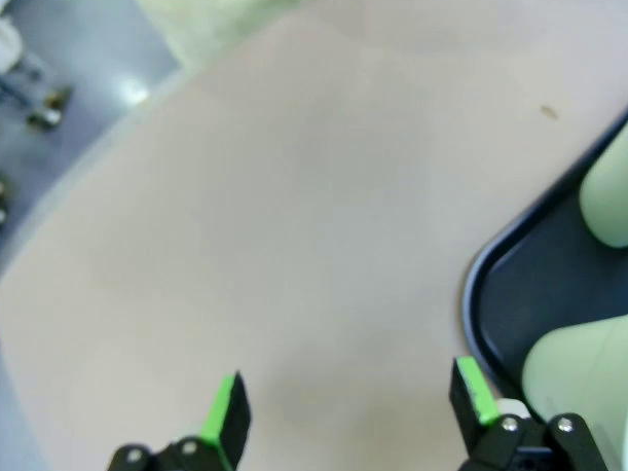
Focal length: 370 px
depth of point [595, 354]
Answer in inches. Number only.
5.3
Which is farther out, the tray at [522, 292] or the cup at [593, 389]?
tray
i need the depth for point [77, 166]
Answer in inches. Number only.
59.3
Does the camera see point [529, 243] from a shorter distance than point [610, 162]? (Y/N)
N.
